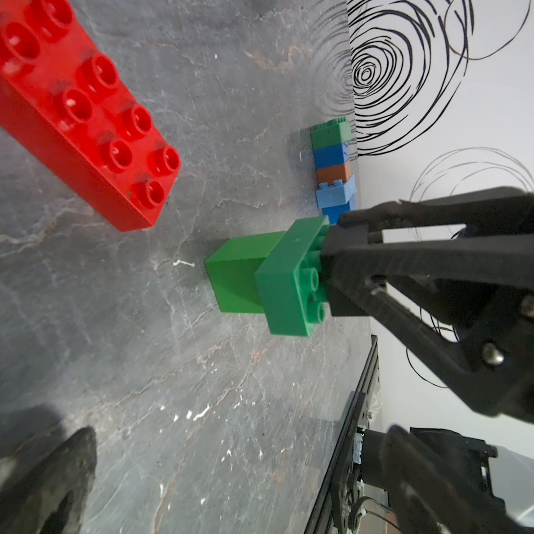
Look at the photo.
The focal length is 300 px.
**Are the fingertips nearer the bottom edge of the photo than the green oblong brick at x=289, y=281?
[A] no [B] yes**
[B]

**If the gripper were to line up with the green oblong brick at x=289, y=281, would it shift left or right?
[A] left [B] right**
[B]

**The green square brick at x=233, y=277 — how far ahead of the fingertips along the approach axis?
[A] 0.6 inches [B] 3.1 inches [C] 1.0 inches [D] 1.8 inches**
[B]

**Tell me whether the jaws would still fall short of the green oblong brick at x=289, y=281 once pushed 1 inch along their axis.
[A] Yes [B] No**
[A]

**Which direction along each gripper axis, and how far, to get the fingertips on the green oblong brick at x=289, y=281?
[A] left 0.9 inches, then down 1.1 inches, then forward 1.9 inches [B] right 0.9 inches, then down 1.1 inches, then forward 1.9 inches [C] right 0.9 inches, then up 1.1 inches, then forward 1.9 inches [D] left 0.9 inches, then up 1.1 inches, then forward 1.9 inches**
[C]

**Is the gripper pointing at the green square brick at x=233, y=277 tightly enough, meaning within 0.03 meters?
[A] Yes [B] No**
[A]

